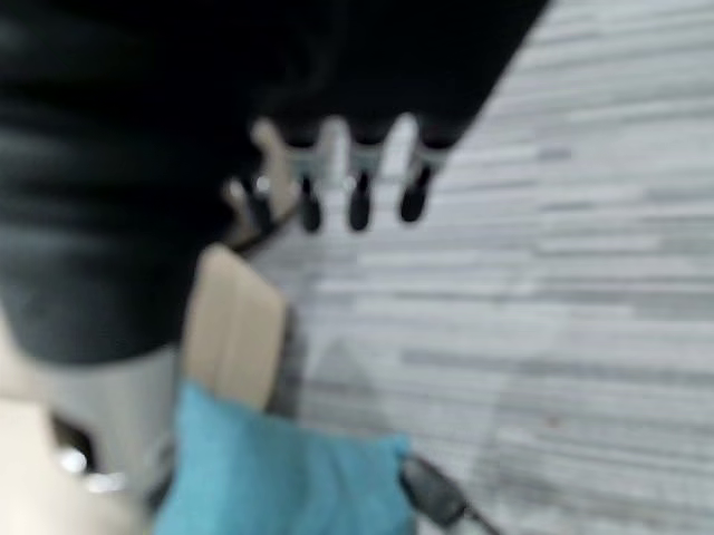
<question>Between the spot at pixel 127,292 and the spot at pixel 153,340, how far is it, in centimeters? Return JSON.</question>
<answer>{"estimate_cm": 1.4}</answer>
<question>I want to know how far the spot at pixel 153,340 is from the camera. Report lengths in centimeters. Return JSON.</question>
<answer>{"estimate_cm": 7.5}</answer>
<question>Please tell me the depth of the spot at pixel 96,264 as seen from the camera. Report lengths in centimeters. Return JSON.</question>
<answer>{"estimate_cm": 6.2}</answer>
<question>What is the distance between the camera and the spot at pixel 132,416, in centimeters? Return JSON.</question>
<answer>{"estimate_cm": 8.2}</answer>
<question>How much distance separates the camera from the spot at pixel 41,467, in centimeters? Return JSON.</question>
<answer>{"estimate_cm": 19.7}</answer>
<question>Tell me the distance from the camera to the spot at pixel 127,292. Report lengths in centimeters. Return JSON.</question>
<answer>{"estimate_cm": 6.7}</answer>
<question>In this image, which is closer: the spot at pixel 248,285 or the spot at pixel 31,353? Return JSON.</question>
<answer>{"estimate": "spot at pixel 31,353"}</answer>
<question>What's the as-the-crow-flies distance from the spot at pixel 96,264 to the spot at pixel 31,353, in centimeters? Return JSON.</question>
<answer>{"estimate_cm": 2.6}</answer>
